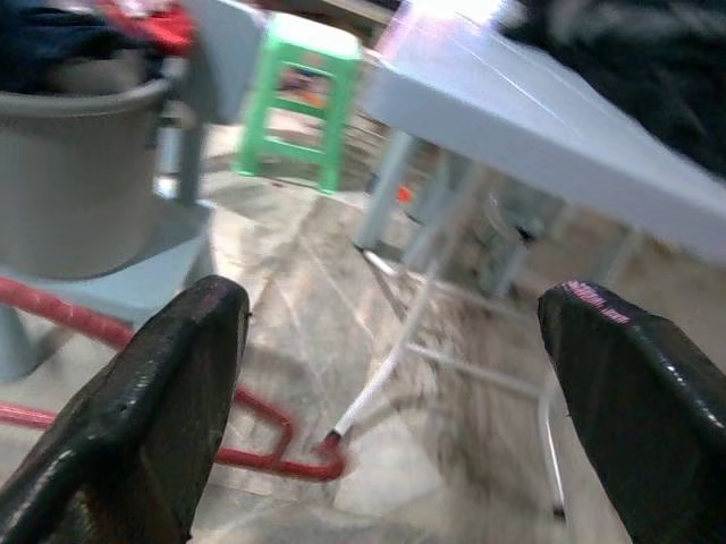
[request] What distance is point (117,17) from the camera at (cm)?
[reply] 53.8 cm.
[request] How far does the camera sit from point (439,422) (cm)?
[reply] 101.8 cm.
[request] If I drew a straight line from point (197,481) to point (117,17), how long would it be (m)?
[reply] 0.631 m.
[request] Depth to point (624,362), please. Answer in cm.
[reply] 7.2 cm.
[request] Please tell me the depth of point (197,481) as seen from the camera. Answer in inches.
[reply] 2.9 in.
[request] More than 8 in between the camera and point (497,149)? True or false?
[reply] True.
